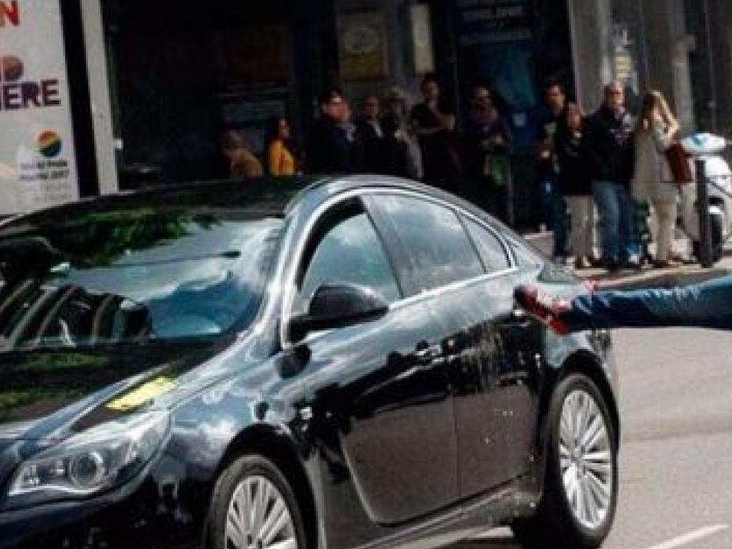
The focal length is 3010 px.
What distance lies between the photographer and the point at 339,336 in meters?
10.4

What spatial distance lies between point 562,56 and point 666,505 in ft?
67.3

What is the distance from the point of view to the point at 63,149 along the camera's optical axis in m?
20.6

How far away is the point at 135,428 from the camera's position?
9210 millimetres

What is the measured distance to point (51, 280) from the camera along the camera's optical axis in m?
10.7

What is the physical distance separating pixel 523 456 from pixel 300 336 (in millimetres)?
1586

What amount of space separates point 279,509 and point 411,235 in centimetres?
196

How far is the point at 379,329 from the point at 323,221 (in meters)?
0.49

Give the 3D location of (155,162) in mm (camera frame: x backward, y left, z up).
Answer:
(-33118, 2310, 1235)

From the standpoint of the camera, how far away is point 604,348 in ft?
40.4

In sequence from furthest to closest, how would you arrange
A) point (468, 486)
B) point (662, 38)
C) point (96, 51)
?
point (662, 38) > point (96, 51) > point (468, 486)

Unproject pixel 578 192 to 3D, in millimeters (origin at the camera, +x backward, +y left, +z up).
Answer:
(-29134, -2052, 789)

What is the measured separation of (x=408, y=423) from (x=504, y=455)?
0.80 metres

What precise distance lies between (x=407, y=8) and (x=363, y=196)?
22.3 m

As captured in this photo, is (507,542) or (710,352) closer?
(507,542)

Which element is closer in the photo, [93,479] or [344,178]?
[93,479]

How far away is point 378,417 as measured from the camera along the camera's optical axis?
10.4 meters

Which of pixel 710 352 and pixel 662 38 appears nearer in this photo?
pixel 710 352

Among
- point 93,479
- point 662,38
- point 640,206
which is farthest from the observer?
point 662,38

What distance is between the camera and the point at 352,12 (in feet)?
109

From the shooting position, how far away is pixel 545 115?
3309 centimetres

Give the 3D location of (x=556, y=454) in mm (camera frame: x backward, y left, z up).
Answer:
(-11634, -737, -694)

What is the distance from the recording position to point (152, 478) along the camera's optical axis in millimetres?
9123
